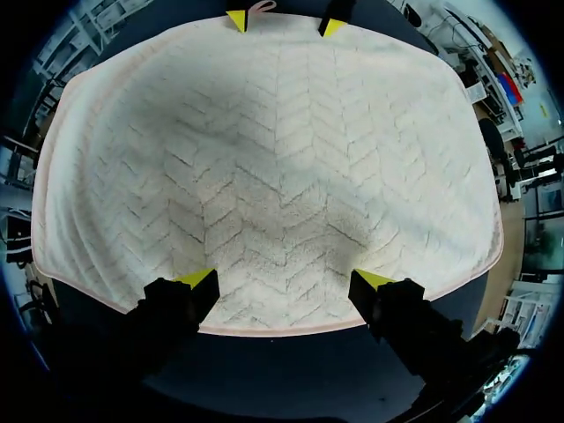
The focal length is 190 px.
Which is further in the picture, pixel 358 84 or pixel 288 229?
pixel 358 84

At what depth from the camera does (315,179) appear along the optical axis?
0.397 ft

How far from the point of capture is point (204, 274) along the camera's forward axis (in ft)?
0.30

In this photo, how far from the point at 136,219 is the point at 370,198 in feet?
0.58

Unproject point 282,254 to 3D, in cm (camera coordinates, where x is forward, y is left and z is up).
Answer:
(11.3, 0.2, -2.8)

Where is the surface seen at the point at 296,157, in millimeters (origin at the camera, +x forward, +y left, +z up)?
(123, -7, 36)

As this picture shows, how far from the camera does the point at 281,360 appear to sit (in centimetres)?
10.8

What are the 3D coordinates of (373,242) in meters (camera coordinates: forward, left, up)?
(0.116, -0.060, -0.023)

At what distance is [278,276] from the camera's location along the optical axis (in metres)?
0.11

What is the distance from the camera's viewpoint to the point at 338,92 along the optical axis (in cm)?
13.3

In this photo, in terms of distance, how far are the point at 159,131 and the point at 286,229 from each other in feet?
0.43

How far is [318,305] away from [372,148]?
121mm

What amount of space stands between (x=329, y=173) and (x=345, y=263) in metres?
0.06

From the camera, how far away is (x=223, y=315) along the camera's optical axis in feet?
0.35

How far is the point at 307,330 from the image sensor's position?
0.358ft

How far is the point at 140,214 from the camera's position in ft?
0.36

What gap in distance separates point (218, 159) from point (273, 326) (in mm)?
121

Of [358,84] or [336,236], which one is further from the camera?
[358,84]

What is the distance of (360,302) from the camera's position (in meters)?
0.08

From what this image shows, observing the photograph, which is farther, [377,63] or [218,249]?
[377,63]

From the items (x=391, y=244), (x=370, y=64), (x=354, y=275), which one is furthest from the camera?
(x=370, y=64)

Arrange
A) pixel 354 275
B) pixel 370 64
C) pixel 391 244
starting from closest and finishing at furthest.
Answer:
pixel 354 275 → pixel 391 244 → pixel 370 64

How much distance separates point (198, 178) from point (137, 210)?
61 millimetres
